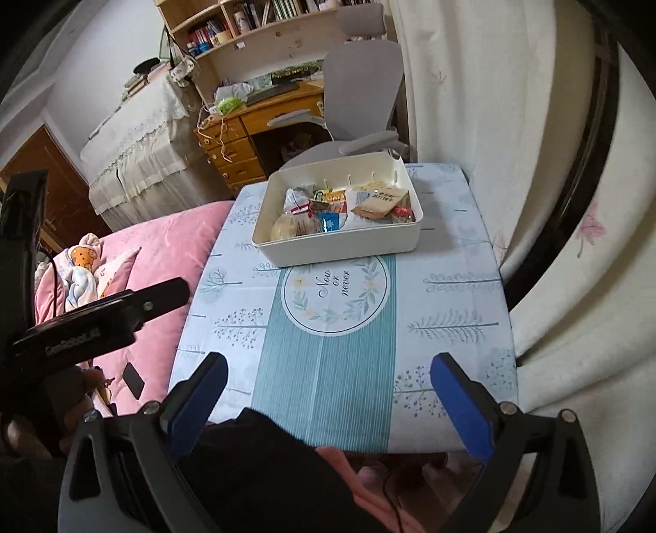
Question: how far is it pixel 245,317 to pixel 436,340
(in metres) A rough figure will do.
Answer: ~0.35m

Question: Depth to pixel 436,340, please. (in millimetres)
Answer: ~372mm

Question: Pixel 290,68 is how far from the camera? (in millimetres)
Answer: ~1241mm

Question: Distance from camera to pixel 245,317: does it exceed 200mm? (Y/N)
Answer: Y

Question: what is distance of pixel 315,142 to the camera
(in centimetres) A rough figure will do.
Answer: ~169cm

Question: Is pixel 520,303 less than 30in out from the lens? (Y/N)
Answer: Y

